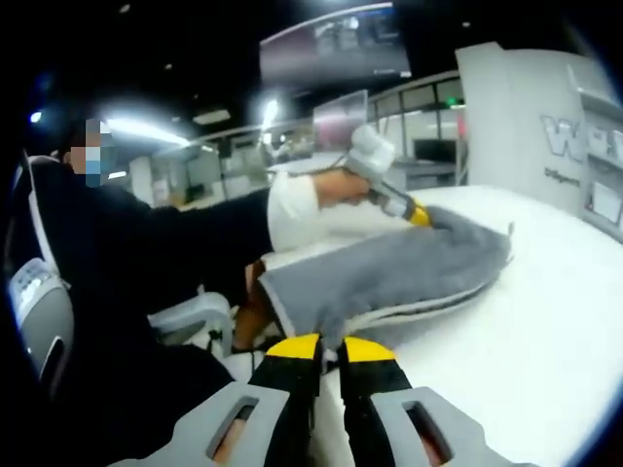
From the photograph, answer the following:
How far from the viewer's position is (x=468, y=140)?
219.9cm

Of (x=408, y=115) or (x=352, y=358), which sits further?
(x=408, y=115)

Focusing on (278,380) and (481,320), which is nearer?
(278,380)

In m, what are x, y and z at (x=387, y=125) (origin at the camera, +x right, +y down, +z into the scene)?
(1.459, -2.671, 4.035)

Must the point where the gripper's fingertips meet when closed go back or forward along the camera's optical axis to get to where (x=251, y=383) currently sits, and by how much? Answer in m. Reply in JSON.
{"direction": "back", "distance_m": 0.069}

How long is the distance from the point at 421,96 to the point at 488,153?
6.408 feet

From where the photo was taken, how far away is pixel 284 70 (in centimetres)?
60.4

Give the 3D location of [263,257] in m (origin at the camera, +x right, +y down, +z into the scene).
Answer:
(-0.108, 0.026, 0.357)

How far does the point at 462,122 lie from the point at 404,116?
5.582 ft

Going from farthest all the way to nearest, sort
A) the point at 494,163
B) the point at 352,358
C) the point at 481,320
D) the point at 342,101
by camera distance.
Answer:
the point at 494,163, the point at 342,101, the point at 481,320, the point at 352,358

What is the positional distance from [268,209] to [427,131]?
416.0 cm

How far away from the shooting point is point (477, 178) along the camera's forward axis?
2.31 meters

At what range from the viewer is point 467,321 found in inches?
6.70

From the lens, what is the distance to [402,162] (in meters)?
2.04

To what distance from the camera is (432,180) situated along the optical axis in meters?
2.12

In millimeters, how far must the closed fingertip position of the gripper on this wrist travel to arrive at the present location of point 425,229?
259

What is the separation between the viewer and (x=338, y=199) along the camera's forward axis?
349 millimetres

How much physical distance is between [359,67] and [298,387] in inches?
31.29

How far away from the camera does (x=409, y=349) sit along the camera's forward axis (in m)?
0.16

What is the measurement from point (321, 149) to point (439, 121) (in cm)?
356.6

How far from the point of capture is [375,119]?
4249 mm

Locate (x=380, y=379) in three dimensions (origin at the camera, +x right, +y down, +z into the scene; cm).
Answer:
(2.1, 5.2, 6.4)

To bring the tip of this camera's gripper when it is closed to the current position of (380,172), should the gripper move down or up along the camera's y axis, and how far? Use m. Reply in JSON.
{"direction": "up", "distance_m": 0.164}

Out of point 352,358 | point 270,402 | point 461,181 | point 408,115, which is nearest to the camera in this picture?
point 270,402

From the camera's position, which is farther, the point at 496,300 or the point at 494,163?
the point at 494,163

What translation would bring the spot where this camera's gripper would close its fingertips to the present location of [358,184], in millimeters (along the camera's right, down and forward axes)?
(44, -149, 192)

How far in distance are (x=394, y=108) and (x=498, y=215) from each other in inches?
174.57
